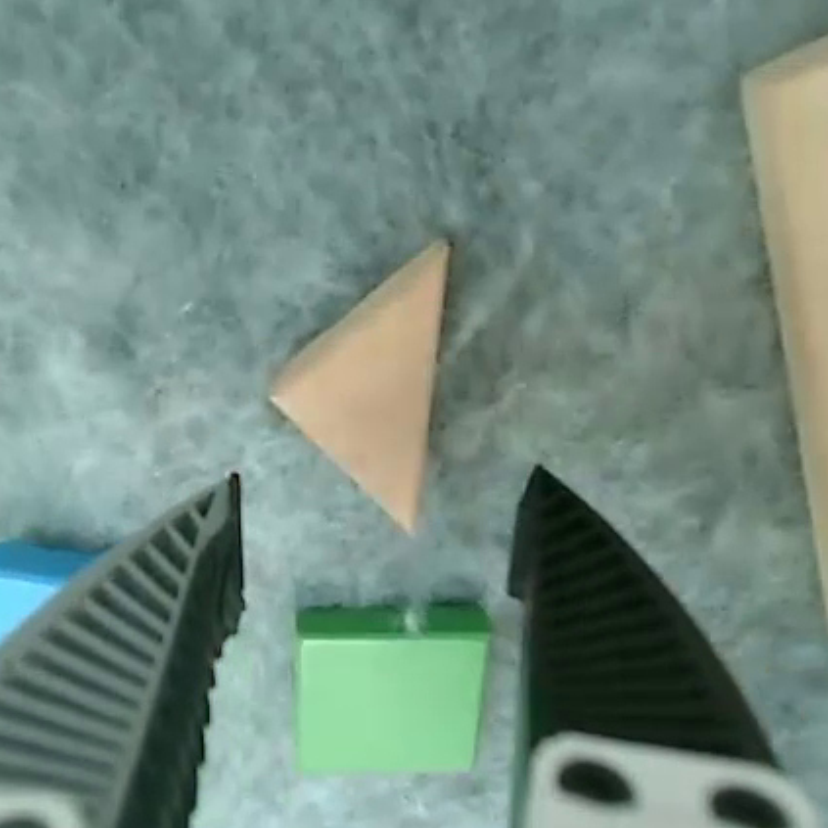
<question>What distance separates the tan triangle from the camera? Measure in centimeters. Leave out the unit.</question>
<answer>13.0</answer>
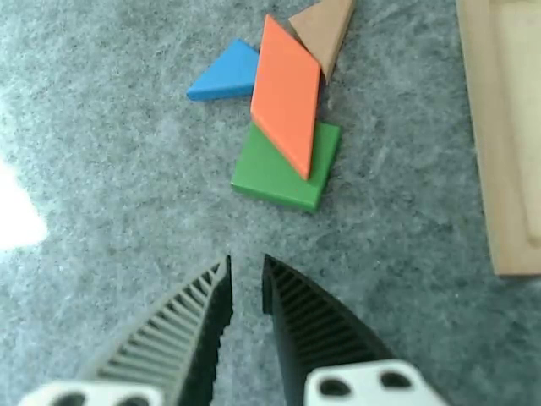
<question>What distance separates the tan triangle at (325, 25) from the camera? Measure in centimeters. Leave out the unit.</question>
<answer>15.1</answer>
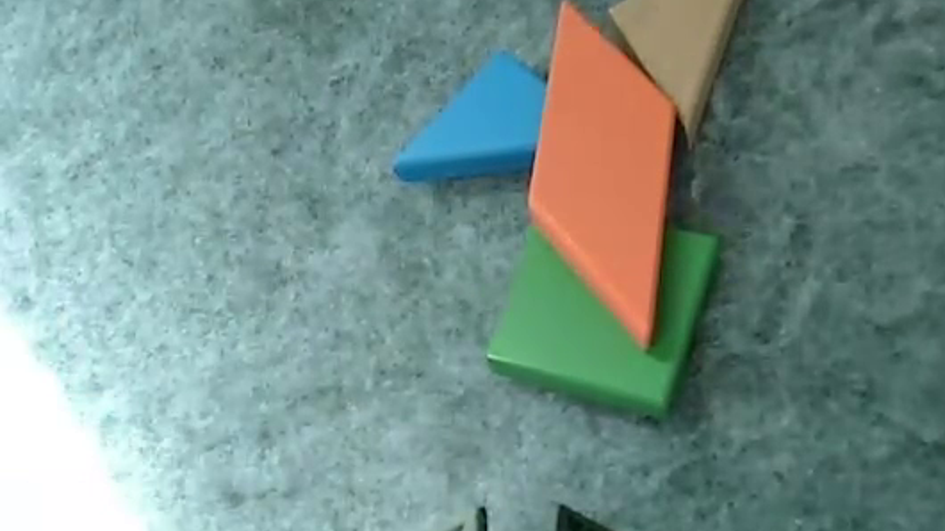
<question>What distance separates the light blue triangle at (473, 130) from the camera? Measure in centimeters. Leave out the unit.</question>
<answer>15.2</answer>
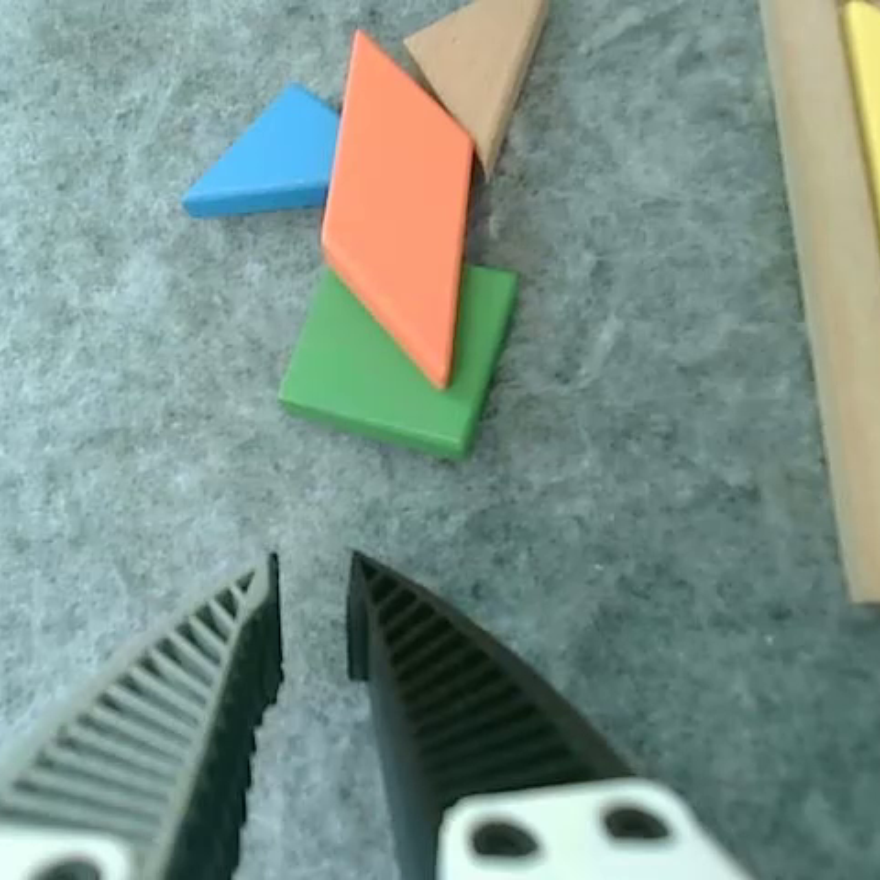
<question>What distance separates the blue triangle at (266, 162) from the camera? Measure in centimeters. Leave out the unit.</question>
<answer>15.0</answer>
